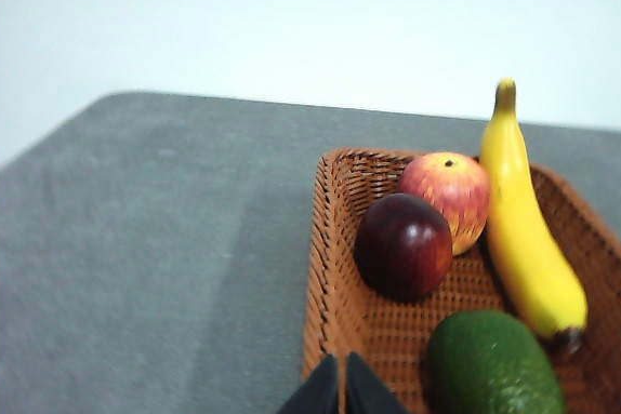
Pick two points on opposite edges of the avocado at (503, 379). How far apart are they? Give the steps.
Actual size ≈ 5.7 cm
Edges: (428, 379), (556, 379)
Size in pixels = 556 − 428 = 128 px
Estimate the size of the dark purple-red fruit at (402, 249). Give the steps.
Actual size ≈ 6.5 cm
Edges: (383, 294), (424, 200)
Size in pixels = √((424 − 383)² + (294 − 200)²) = 103 px
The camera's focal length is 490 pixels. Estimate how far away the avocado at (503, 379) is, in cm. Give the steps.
Distance = focal length × actual size / size in pixels = 490 × 5.7 / 128 = 21.8 cm
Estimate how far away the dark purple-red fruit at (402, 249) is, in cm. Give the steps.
Distance = focal length × actual size / size in pixels = 490 × 6.5 / 103 = 30.9 cm
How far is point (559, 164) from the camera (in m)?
0.589
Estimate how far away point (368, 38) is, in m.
0.651
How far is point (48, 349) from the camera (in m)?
0.269
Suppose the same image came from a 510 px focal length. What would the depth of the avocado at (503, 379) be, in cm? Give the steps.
Distance = focal length × actual size / size in pixels = 510 × 5.7 / 128 = 22.7 cm
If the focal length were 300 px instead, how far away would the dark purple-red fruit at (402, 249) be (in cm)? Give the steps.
Distance = focal length × actual size / size in pixels = 300 × 6.5 / 103 = 18.9 cm
